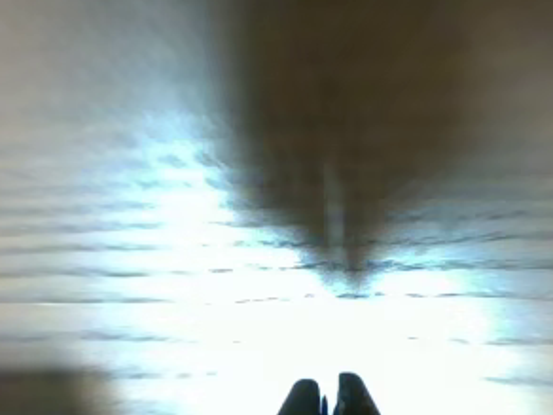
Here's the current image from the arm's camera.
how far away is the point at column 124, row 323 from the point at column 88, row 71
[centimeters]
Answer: It's about 5 cm.
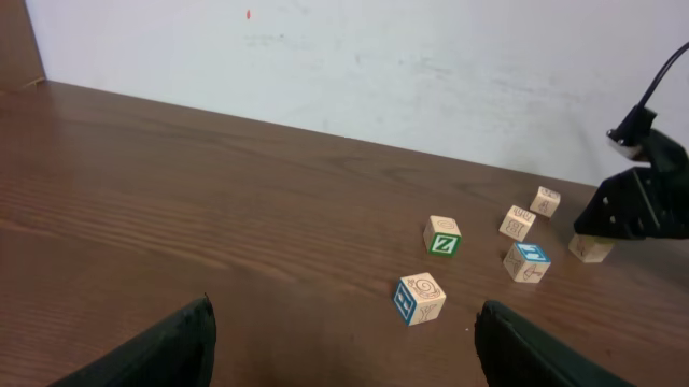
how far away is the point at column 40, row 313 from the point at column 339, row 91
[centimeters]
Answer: It's about 45 cm.
